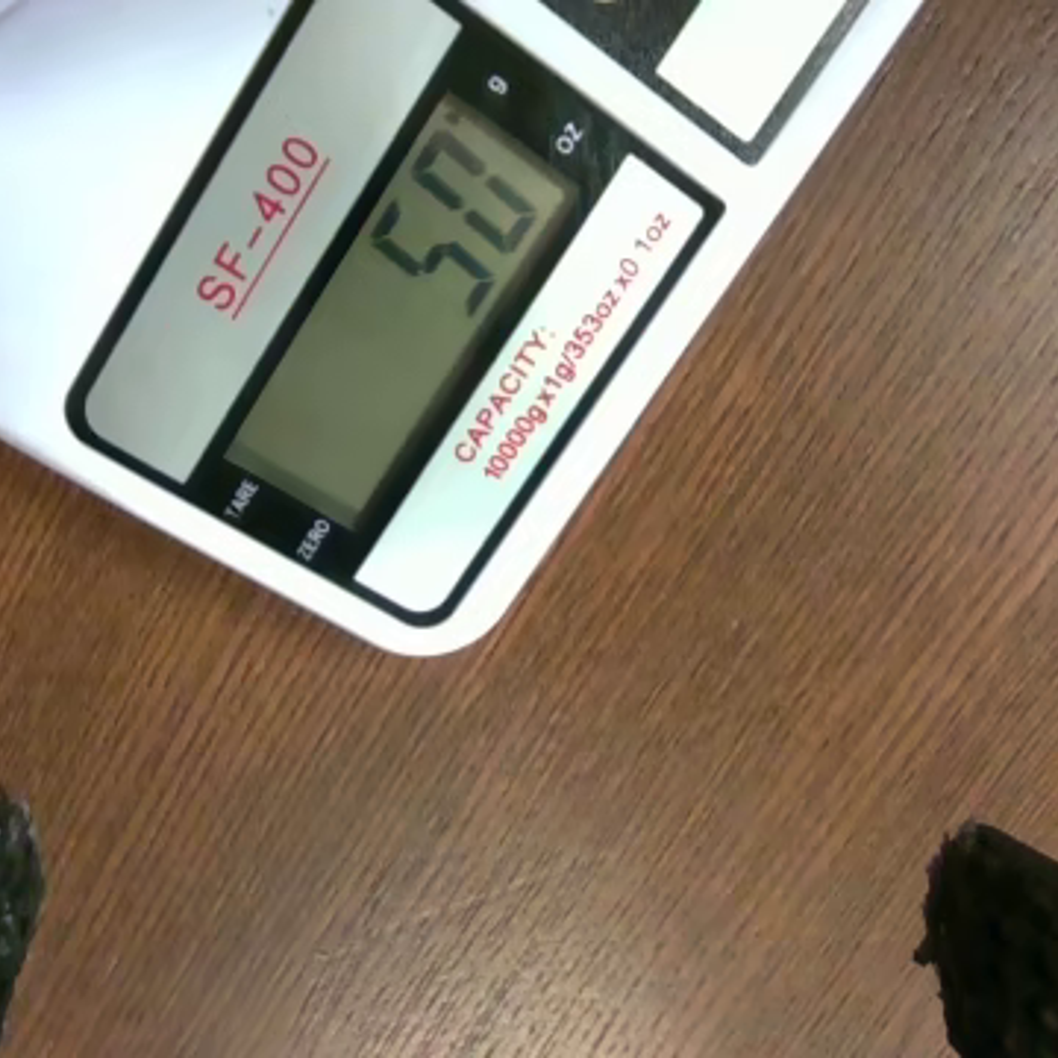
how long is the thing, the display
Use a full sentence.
End to end, the display spans about 5.1 cm.
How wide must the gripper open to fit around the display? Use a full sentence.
To grasp the display, the gripper must open about 1.9 cm.
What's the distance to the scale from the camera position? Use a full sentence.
The depth of the scale is 11.5 cm.
